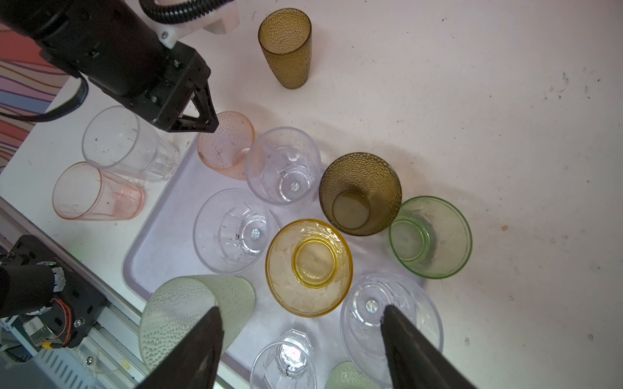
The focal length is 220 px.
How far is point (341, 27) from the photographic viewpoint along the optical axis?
0.378 meters

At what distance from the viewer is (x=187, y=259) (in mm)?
320

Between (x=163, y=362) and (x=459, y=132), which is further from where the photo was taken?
(x=459, y=132)

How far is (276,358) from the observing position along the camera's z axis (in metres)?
0.272

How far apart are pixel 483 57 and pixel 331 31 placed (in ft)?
0.782

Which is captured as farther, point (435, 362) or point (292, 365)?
point (292, 365)

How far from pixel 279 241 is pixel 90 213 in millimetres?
254

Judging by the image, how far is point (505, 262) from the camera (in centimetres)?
26.4

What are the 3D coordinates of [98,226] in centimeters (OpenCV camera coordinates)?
(-32.8, 5.0, 35.8)

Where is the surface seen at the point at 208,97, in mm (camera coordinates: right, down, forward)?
(-98, -97, 236)

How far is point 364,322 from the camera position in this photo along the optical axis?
10.31 inches

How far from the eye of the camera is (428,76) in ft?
1.094

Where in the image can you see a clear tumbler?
(232, 232)

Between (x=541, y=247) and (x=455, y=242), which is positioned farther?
(x=541, y=247)

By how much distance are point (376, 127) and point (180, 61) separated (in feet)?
0.853

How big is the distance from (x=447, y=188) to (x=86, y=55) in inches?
14.84

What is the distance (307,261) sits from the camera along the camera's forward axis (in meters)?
0.291

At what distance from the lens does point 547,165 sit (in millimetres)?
282
